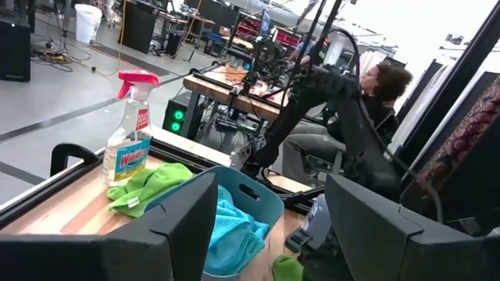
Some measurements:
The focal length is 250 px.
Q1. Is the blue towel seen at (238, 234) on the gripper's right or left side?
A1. left

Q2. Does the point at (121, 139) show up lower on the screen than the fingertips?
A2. no

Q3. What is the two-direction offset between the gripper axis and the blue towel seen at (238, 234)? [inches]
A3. left 1.3in, down 9.3in

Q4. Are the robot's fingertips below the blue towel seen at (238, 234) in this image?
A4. no

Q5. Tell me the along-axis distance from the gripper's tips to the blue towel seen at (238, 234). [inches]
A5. 9.9in

